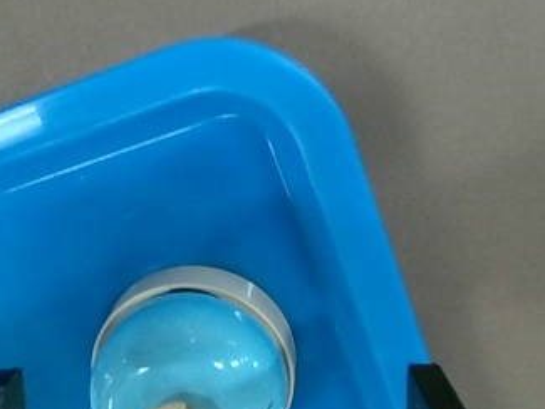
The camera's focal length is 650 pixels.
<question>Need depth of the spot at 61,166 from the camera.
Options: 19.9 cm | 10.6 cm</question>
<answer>19.9 cm</answer>
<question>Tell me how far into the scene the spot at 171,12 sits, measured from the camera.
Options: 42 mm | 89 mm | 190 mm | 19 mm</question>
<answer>190 mm</answer>
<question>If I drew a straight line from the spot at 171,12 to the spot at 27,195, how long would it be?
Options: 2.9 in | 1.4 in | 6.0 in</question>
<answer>2.9 in</answer>
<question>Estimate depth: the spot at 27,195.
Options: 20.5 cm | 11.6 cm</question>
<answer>20.5 cm</answer>
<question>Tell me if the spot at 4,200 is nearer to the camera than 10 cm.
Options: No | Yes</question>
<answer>No</answer>
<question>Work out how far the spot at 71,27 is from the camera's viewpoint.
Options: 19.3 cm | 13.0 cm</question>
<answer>19.3 cm</answer>
